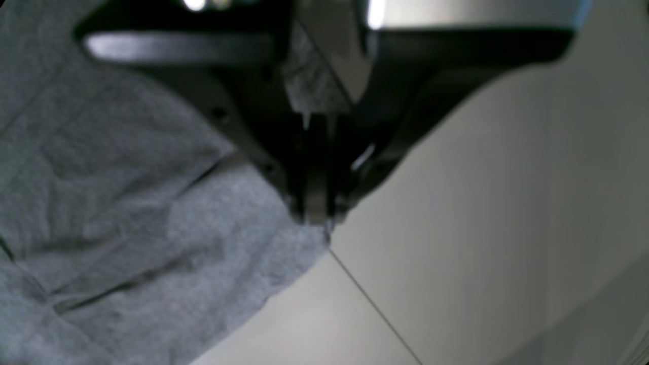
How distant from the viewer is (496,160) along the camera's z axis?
0.24 m

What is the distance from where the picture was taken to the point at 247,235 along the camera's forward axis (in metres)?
0.25

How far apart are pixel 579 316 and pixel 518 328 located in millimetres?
66

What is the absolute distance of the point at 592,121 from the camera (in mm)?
237

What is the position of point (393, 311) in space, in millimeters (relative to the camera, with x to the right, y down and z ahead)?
(68, 128, 264)

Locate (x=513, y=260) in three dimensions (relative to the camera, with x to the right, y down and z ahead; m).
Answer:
(0.178, 0.075, 0.257)

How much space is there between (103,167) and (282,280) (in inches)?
7.25

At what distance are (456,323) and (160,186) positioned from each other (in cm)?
30.6

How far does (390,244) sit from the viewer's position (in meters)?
0.25

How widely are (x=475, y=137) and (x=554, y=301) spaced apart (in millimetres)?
182

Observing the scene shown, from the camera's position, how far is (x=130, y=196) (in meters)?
0.24

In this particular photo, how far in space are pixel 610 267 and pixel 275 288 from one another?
32.9 cm

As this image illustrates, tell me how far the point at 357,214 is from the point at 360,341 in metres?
0.13

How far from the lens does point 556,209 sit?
249 mm

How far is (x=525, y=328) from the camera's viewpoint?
0.27 metres

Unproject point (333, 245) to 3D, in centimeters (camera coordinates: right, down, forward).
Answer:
(0.9, 6.3, 25.2)

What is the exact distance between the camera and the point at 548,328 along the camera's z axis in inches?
10.60

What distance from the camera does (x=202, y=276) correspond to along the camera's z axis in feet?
0.83
